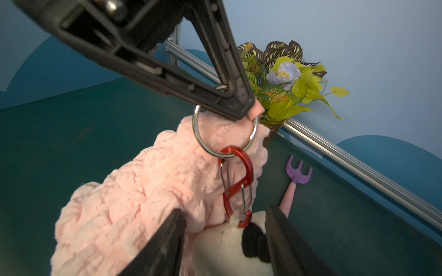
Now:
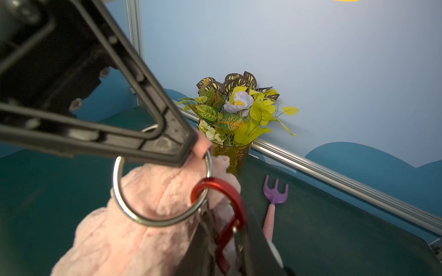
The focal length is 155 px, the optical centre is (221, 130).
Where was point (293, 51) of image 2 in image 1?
[357, 22]
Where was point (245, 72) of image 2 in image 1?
[292, 42]
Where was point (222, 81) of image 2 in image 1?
[263, 49]
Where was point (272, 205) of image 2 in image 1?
[293, 183]
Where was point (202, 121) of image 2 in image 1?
hidden
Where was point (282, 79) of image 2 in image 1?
[334, 54]
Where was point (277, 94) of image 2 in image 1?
[324, 72]
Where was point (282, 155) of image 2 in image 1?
[312, 138]
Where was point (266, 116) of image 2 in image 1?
[311, 94]
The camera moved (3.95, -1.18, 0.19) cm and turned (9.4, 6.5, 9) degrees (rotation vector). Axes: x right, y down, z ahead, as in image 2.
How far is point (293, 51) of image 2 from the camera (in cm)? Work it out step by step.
Same point in image 1: (357, 22)
Lens distortion: small, but non-square pixels can throw off triangulation
Depth by eye ~ 44.0 cm
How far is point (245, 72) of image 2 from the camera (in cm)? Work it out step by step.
Same point in image 1: (292, 42)
Lens distortion: small, but non-square pixels can throw off triangulation
Depth by eye ~ 51.0 cm
